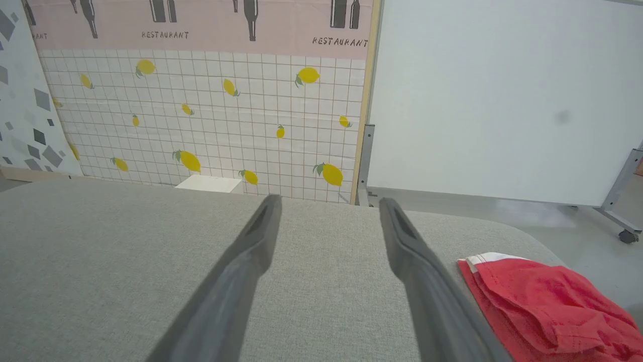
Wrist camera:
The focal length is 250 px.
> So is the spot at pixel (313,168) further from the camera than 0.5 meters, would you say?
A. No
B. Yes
B.
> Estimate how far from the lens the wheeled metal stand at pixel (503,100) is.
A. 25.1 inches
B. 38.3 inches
B.
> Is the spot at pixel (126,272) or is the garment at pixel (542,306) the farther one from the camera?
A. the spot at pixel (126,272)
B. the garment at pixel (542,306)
A.
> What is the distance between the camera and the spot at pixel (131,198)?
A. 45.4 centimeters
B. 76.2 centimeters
A.
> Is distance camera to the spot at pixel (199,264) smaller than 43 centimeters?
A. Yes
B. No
A.
